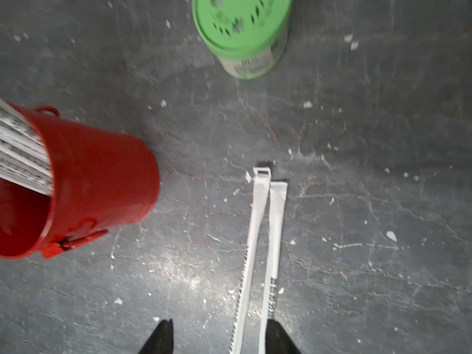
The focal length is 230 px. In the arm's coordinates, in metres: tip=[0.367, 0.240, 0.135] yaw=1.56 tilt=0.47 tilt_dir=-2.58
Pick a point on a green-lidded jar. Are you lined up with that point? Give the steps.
Green-lidded jar: at (241, 27)
Going straight down, the gripper lands at: (257, 249)
Offset right in the image ≈ -0.008 m
Offset up in the image ≈ 0.157 m
Image right, in the arm's axes = (cos(yaw), sin(yaw)) = (cos(1.56), sin(1.56)) = (0.011, 1.000)
Image up, in the arm's axes = (-sin(yaw), cos(yaw)) = (-1.000, 0.011)
Move = offset right * image right + offset up * image up = -0.008 * (0.011, 1.000) + 0.157 * (-1.000, 0.011) = (-0.157, -0.006) m
Target = tip + move = (0.367, 0.240) + (-0.157, -0.006) = (0.210, 0.234) m
Distance to move = sqrt((-0.157)^2 + (-0.006)^2) = 0.157 m
Lined up (within 0.02 m)? 0.157 >= 0.02, so no
